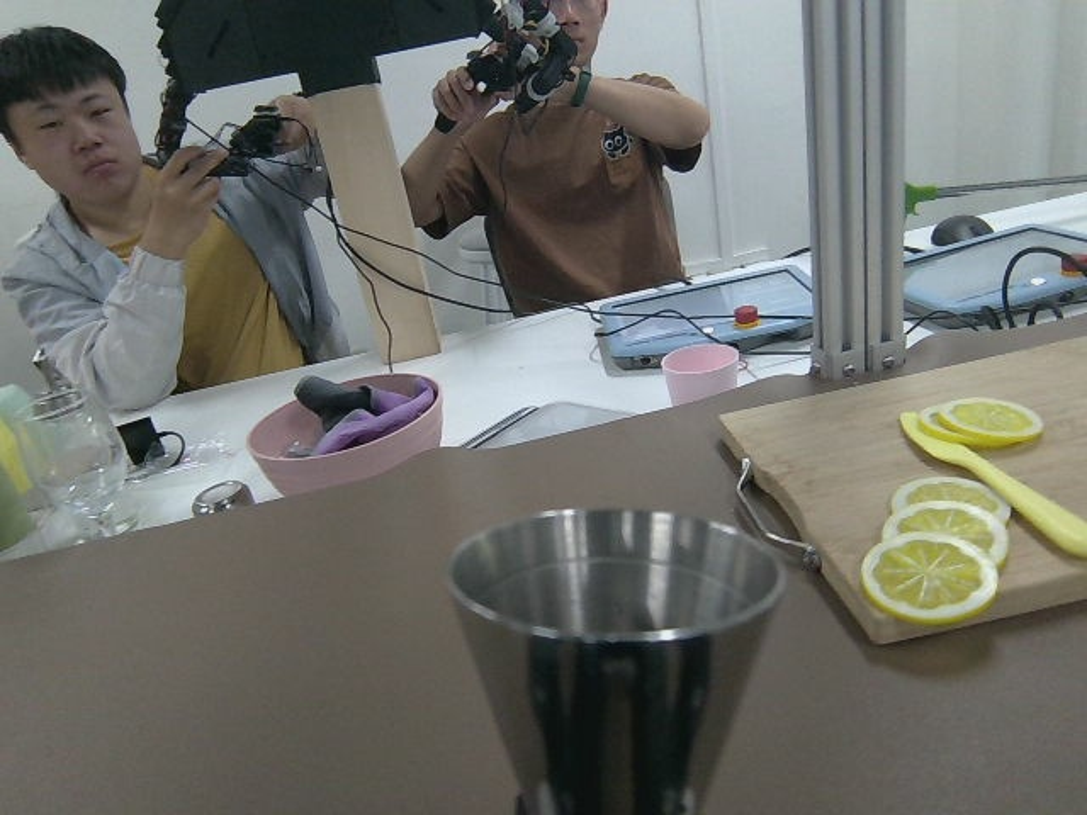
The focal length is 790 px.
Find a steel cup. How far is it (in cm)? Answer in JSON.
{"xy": [617, 663], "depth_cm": 13.7}
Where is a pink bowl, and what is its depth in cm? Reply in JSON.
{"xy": [347, 444], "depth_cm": 73.4}
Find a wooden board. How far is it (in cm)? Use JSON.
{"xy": [814, 469], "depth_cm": 49.1}
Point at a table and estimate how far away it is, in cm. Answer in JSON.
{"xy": [223, 644], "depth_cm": 46.9}
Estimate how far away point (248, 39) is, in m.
1.025
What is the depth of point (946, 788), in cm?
30.1
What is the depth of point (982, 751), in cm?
31.2
